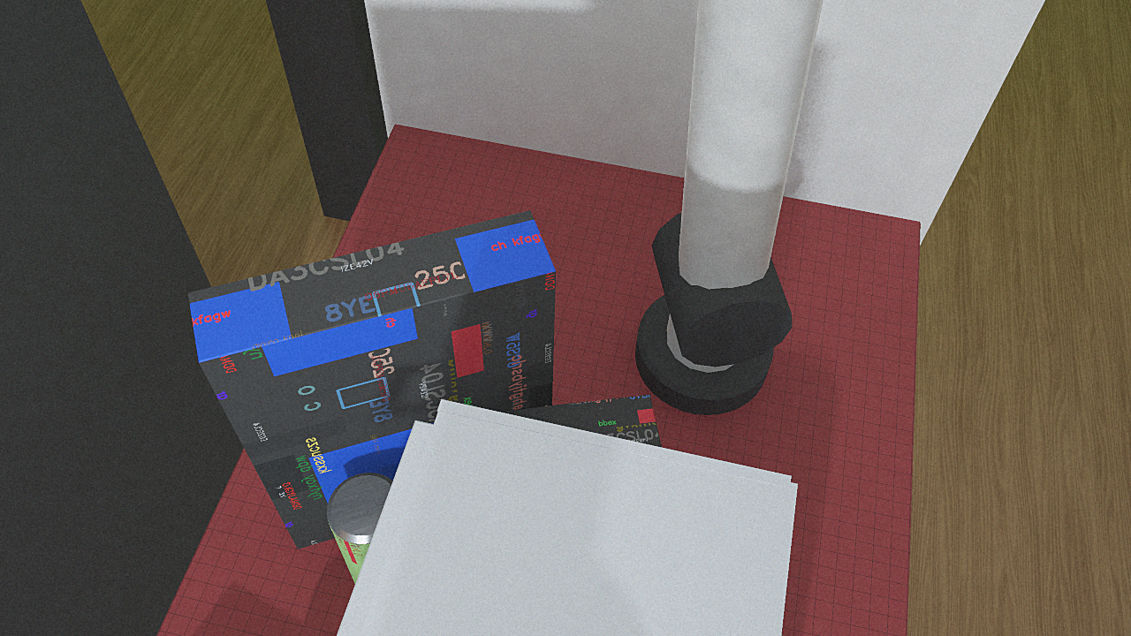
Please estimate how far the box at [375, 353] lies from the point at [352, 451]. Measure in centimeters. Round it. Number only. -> 12
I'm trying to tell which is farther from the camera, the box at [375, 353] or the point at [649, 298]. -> point at [649, 298]
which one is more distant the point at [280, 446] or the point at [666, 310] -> point at [666, 310]
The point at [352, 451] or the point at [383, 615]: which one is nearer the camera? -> point at [383, 615]
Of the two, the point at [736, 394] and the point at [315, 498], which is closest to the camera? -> point at [315, 498]
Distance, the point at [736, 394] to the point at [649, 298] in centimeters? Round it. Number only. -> 14
